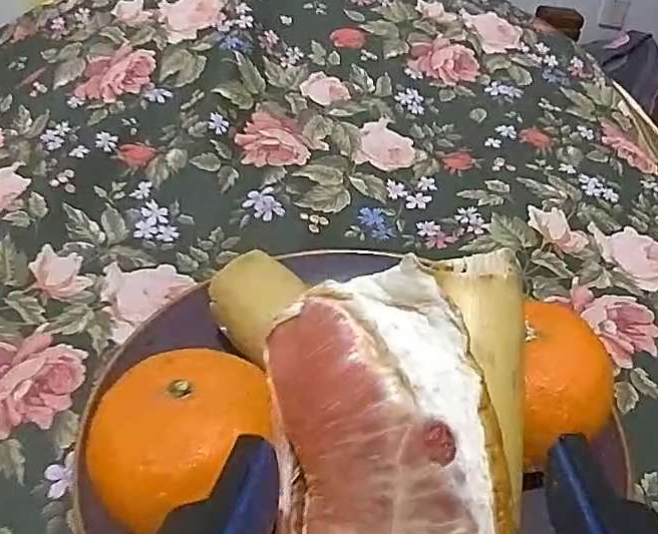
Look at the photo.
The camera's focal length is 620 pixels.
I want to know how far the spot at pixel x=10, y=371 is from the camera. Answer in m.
approx. 0.236 metres
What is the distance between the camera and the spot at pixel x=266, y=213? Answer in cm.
approx. 32.8 centimetres
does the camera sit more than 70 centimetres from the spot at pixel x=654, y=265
no
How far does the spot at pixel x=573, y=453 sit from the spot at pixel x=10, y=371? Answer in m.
approx. 0.225 metres
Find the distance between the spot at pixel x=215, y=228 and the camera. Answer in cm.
approx. 32.6 centimetres
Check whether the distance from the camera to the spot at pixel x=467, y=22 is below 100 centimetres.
yes
